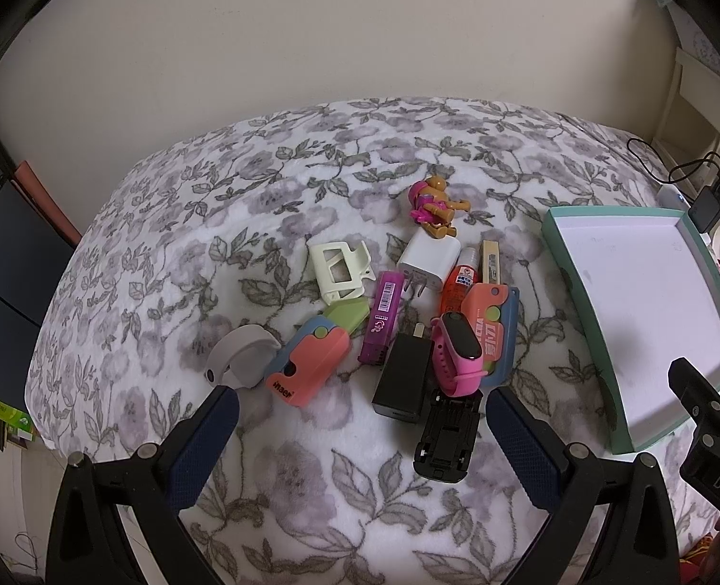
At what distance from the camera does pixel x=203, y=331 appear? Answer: 10.3 inches.
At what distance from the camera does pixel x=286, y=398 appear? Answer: 7.7 inches.
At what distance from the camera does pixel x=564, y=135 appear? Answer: 13.5 inches.
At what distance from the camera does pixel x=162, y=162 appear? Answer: 20.6 inches.
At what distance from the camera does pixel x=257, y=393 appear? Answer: 8.7 inches.
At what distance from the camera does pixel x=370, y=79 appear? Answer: 17.3 inches.
